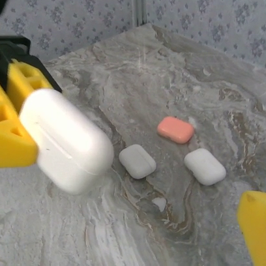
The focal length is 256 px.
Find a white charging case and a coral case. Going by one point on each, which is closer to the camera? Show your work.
White charging case: at (73, 147), depth ≈ 12.7 cm
Coral case: at (174, 129), depth ≈ 44.2 cm
Depths: 12.7 < 44.2
Closer to the camera: white charging case
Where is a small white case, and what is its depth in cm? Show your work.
Pixel: (205, 167)
Opposite edges: (189, 152), (218, 181)
Size in pixels = √((218 - 189)² + (181 - 152)²) = 41 px
Actual size ≈ 5.9 cm
Depth = focal length × actual size / size in pixels = 256 × 5.9 / 41 = 36.8 cm
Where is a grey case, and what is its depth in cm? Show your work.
Pixel: (136, 160)
Opposite edges: (126, 148), (148, 175)
Size in pixels = √((148 - 126)² + (175 - 148)²) = 35 px
Actual size ≈ 5.7 cm
Depth = focal length × actual size / size in pixels = 256 × 5.7 / 35 = 41.7 cm
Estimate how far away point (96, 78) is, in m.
0.633
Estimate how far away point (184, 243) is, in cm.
31.6
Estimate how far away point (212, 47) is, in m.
0.706
